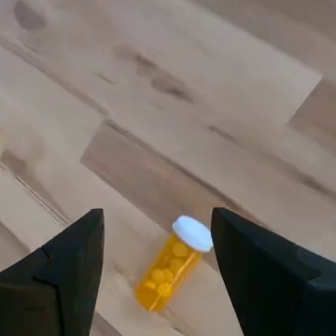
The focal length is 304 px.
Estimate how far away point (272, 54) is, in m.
0.18
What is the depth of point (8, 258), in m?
0.26
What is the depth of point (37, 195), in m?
0.24
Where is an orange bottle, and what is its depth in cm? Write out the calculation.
Location: (167, 264)
Opposite edges: (140, 304), (202, 223)
Apparent size = √((202 - 140)² + (304 - 223)²) = 102 px
True size ≈ 6.9 cm
Depth = focal length × true size / apparent size = 304 × 6.9 / 102 = 20.6 cm
